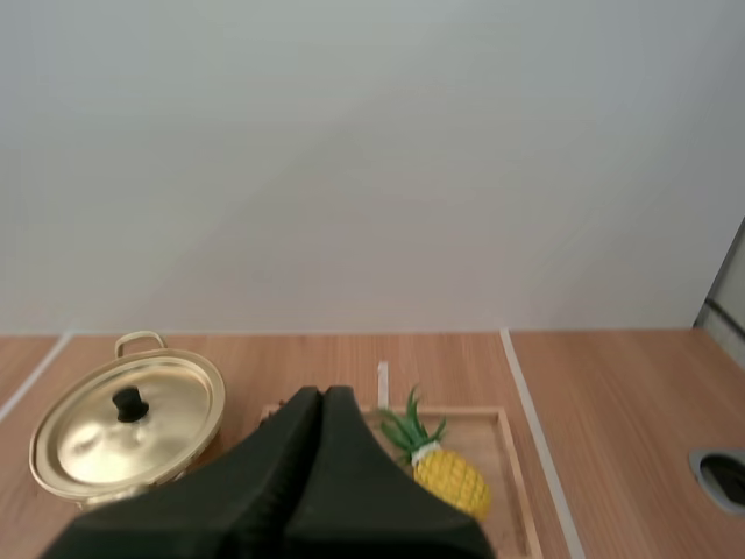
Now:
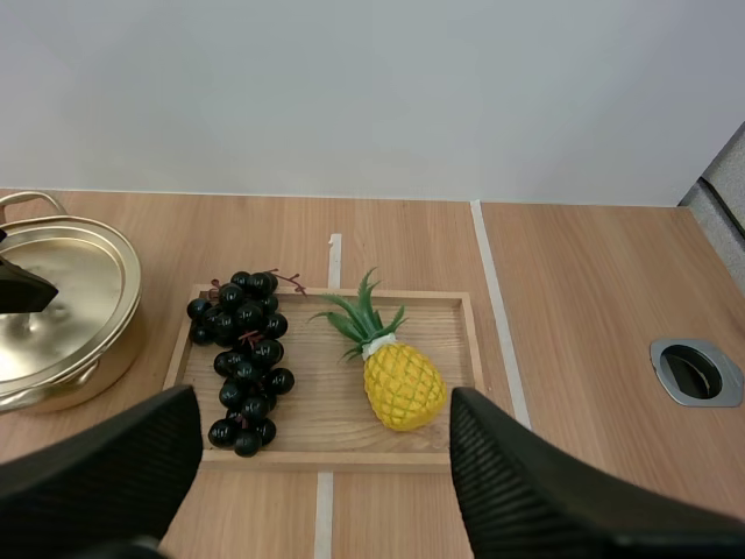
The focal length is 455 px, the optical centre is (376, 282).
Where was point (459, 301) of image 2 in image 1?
[496, 415]
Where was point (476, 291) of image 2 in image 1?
[511, 407]
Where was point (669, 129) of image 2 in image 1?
[664, 260]
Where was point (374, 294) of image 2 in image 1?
[419, 409]
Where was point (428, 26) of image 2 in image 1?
[450, 196]
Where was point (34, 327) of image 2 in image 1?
[140, 439]
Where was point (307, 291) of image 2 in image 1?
[361, 409]
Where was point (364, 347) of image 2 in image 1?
[413, 454]
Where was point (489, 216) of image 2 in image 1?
[517, 341]
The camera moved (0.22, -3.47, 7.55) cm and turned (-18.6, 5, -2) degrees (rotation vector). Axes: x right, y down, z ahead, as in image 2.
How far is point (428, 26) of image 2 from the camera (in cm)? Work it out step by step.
Same point in image 1: (450, 196)
Lens distortion: small
With the camera's turn undone = (450, 196) rotated by (18.6, -5, 2) degrees = (422, 31)
Parallax in x = 422 - 428 = -6 px, too small to triangulate
Depth by eye: about 37.9 cm
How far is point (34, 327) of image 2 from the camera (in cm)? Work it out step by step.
Same point in image 1: (140, 439)
Lens distortion: small
With the camera's turn undone = (140, 439) rotated by (18.6, -5, 2) degrees = (99, 280)
Parallax in x = 99 - 34 = 65 px
Pixels from centre = 99 - 376 = -277 px
Depth = (focal length * move right - pixels from centre * move ahead) / parallax = (455 * 0.22 - (-277) * 7.55) / 65 = (100.1 - (-2091.35)) / 65 = 2191.45 / 65 = 33.7 cm
